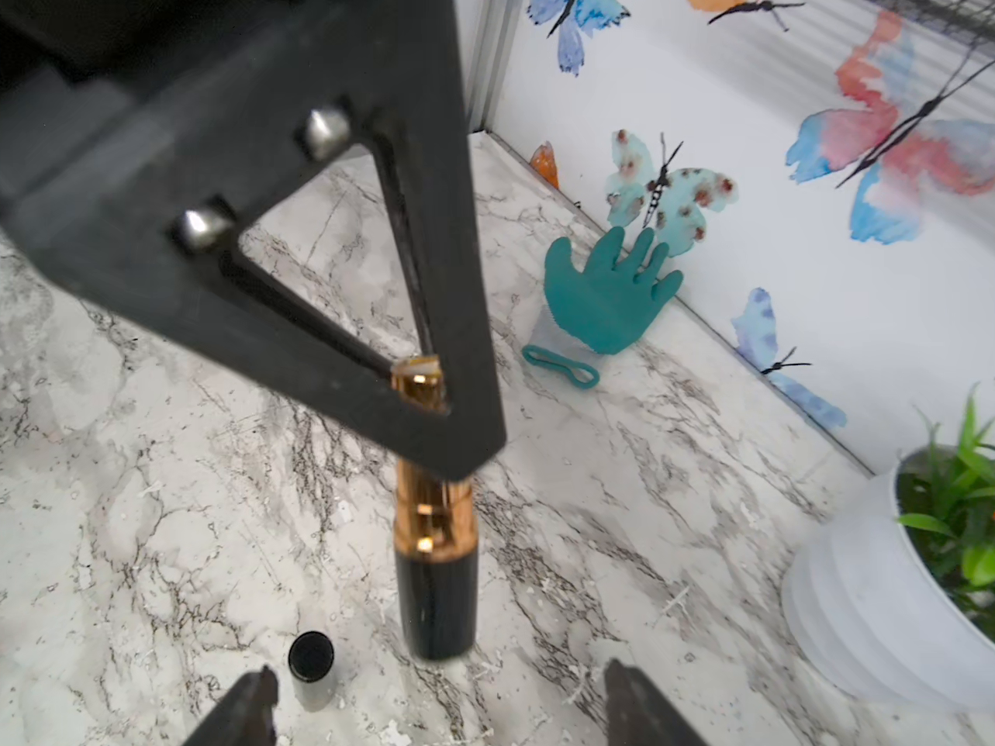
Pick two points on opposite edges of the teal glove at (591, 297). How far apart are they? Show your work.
Real size ≈ 11.3 cm
Edges: (546, 259), (639, 337)
Size in the image = sqrt((639 - 546)^2 + (337 - 259)^2) = 121 px
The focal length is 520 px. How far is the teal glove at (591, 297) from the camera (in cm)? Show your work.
Depth = focal length * real size / size in the image = 520 * 11.3 / 121 = 48.6 cm
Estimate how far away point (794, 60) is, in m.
0.422
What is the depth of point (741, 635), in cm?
34.2
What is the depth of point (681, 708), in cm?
31.0
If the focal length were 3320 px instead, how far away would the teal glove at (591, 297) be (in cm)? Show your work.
Depth = focal length * real size / size in the image = 3320 * 11.3 / 121 = 310.0 cm
